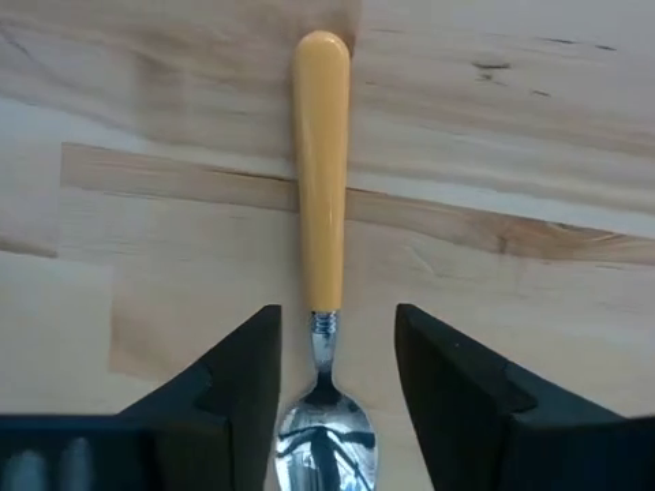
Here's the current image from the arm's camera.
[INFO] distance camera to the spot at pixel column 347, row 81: 15.9 cm.
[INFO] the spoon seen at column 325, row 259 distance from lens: 16.9 cm.
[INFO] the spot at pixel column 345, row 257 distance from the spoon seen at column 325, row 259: 1.1 cm.
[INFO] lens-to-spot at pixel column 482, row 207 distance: 17.7 cm.
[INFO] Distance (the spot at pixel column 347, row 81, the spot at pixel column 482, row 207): 7.2 cm.
